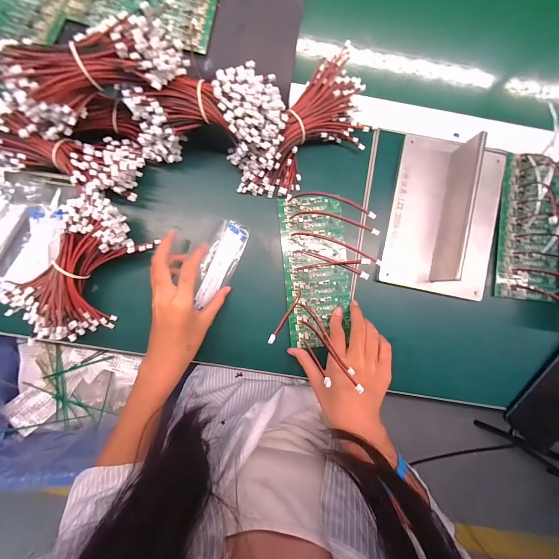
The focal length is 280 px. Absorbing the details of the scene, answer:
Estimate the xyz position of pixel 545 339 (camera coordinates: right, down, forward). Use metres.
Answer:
(0.366, 0.083, 0.378)

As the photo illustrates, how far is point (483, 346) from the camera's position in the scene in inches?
16.91

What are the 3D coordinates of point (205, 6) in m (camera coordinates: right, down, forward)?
(-0.095, -0.349, 0.352)

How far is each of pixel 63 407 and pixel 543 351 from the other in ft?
2.987

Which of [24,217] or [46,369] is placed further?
[46,369]

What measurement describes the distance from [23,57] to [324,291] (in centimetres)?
38.6

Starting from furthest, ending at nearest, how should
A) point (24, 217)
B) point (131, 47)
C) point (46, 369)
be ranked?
point (46, 369)
point (24, 217)
point (131, 47)

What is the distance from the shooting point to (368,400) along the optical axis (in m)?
0.293

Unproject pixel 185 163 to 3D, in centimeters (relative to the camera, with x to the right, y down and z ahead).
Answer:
(-13.0, -16.1, 38.0)

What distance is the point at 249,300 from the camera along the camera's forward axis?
0.366 meters

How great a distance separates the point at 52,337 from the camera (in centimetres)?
31.1

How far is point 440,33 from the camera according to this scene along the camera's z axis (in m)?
1.019

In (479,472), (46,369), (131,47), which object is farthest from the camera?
(479,472)

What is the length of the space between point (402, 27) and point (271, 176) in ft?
4.041

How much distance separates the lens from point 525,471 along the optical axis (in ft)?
3.808

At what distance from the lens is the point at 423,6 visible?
1.025m

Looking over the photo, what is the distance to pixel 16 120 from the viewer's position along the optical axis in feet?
0.999

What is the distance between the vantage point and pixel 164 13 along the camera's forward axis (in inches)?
13.67

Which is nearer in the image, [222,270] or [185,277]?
[185,277]

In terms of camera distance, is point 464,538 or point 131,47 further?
point 464,538

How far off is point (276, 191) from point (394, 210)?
0.517ft

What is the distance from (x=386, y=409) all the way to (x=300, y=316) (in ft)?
1.641

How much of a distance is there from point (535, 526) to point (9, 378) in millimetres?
1972
